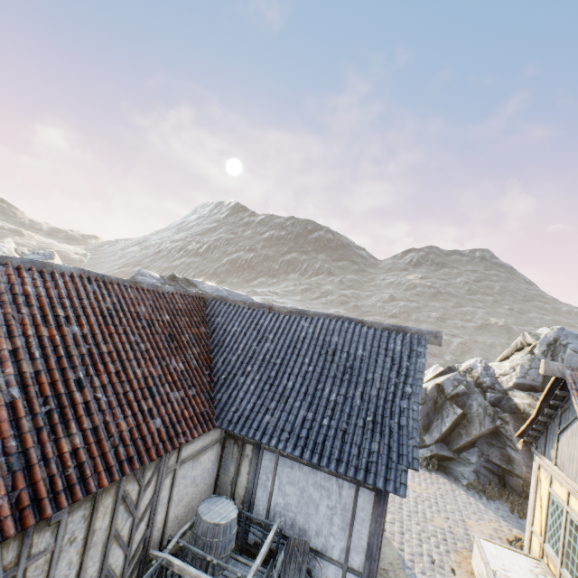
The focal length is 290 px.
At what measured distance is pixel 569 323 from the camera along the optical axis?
238 ft

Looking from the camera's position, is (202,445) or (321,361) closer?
(202,445)

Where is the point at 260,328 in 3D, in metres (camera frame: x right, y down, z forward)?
(-0.88, 1.22, 8.96)

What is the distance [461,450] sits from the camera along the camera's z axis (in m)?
13.5

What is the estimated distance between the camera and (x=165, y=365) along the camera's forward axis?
683cm

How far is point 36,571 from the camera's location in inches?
146

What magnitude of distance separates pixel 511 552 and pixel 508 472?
5.89 metres

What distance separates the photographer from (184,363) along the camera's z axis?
7.37m

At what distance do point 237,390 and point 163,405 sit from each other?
6.45 ft

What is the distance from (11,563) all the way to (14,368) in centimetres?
237

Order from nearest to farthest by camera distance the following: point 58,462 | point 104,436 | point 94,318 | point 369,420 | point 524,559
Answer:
point 58,462 < point 104,436 < point 94,318 < point 369,420 < point 524,559

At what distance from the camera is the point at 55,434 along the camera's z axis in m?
4.16

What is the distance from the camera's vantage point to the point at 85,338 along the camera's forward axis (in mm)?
5531

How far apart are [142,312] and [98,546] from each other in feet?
14.7

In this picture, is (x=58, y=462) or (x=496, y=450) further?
(x=496, y=450)

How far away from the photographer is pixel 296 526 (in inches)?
270

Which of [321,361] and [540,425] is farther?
[540,425]

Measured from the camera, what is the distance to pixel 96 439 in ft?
15.0

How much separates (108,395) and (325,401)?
4.52 m

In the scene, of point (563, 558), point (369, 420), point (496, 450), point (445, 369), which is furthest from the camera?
point (445, 369)

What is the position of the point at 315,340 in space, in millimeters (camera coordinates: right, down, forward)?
(758, 1453, 8227)

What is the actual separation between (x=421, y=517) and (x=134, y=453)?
9.72 m

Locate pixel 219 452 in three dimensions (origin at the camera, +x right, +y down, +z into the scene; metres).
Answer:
(-1.81, 4.26, 7.55)
